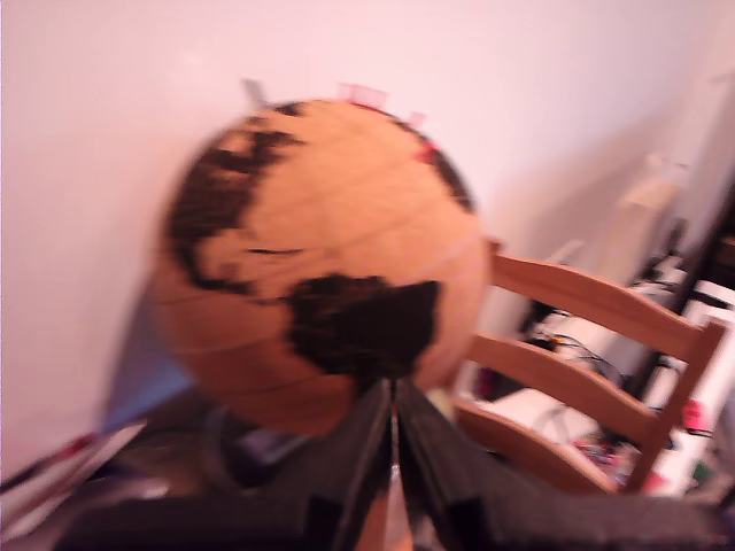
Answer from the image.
Query: Give the 3D distance separating the cork globe seen at x=315, y=253 and pixel x=469, y=293. Report lengths in cm.
Result: 11.4 cm
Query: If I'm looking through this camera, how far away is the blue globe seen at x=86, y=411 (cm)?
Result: Can't see any blue globe
Query: What's the z-distance of the wooden chair seen at x=572, y=374 from the camera (cm)?
Result: 76.6 cm
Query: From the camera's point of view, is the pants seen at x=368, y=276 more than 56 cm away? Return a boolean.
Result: Not in this picture
